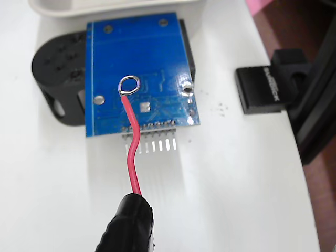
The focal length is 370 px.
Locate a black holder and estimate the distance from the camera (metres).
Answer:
[57,86], 0.296 metres

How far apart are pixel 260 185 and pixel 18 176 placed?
243 millimetres

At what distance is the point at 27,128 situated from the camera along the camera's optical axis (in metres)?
0.36

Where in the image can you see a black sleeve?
(129, 226)

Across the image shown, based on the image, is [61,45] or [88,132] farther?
[61,45]

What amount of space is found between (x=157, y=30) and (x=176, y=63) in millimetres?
44

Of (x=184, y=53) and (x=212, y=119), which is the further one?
(x=212, y=119)

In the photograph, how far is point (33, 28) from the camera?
42.5 cm

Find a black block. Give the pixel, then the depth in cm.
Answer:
(262, 89), 36.4 cm

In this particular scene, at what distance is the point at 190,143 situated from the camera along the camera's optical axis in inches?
13.85

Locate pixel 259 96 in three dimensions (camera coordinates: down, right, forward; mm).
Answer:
(-31, 82, 360)

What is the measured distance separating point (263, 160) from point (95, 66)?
181 millimetres

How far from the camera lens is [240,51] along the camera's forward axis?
404mm

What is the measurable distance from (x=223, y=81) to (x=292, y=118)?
8.4cm

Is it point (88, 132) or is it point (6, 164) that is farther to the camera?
point (6, 164)

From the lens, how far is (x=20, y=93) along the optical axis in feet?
1.24

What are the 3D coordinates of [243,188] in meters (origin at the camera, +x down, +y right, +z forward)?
(0.057, 0.061, 0.331)

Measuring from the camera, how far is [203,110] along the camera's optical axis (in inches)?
14.51

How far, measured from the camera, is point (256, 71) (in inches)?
14.74

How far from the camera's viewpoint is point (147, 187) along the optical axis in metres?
0.33
